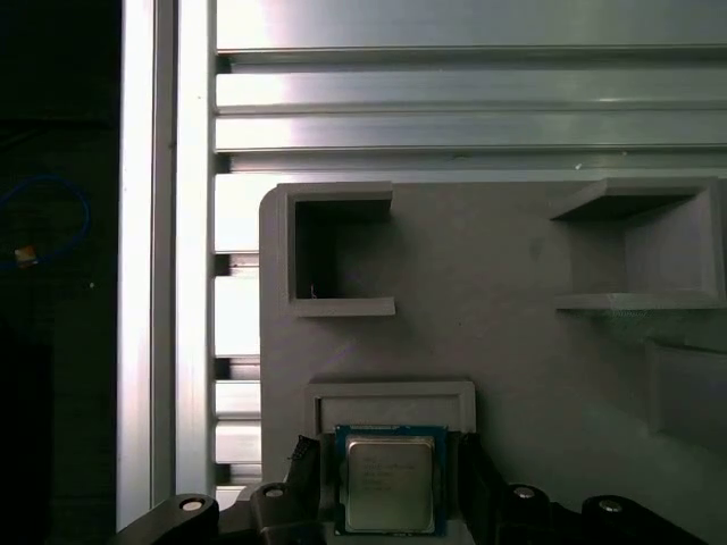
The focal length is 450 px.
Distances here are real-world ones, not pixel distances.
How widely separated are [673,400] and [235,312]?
16.0 centimetres

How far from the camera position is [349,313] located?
12.8 cm

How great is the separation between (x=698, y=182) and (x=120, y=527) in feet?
0.751

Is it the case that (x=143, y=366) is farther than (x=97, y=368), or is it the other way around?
(x=97, y=368)

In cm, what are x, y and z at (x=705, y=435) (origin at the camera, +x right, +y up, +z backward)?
(10.7, -4.9, -13.9)

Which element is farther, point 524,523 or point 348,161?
point 348,161

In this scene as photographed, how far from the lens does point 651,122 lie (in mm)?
176

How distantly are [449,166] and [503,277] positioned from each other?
49 mm

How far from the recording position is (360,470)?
148mm

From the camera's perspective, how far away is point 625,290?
16.4 centimetres

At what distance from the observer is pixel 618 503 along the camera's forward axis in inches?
4.01

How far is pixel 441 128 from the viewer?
0.176m

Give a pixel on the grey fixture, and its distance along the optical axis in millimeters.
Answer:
(510, 340), 165 millimeters

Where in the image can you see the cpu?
(390, 475)

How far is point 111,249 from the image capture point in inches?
40.29

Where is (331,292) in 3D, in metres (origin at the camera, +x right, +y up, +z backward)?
(-0.012, -0.005, -0.166)

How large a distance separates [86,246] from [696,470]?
3.800 ft

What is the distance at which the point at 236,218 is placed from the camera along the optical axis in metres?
0.174

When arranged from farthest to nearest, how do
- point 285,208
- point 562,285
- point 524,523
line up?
point 562,285 → point 285,208 → point 524,523
